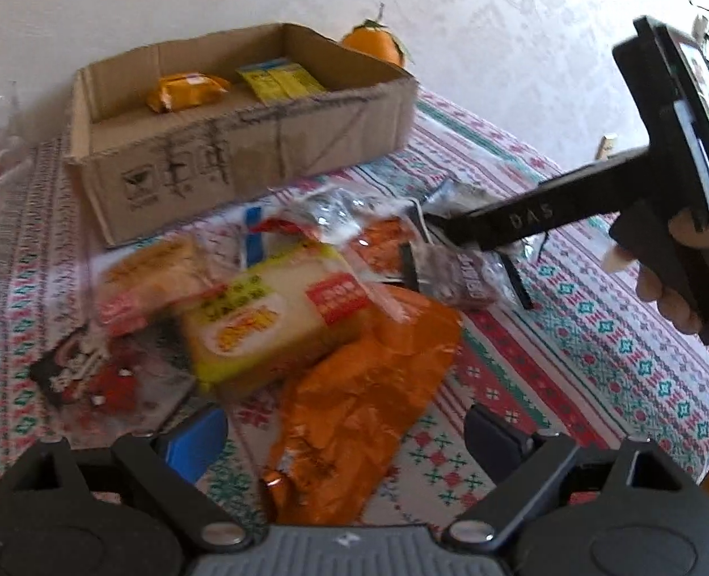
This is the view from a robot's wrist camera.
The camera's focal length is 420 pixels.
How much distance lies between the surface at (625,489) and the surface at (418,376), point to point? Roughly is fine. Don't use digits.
eleven centimetres
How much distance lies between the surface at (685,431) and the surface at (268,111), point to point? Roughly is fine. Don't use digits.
thirty-one centimetres
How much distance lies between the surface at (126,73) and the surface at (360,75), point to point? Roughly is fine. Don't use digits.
twenty-five centimetres
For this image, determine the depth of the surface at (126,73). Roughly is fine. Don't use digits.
thirty-seven centimetres
